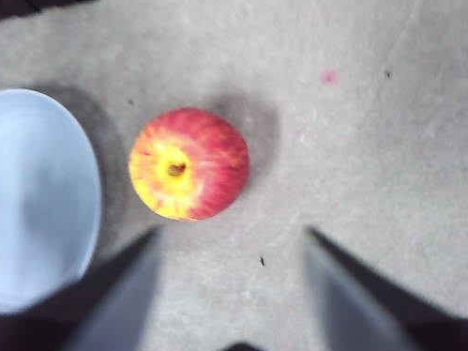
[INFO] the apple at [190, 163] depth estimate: 25.1cm.
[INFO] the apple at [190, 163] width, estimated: 7.1cm.
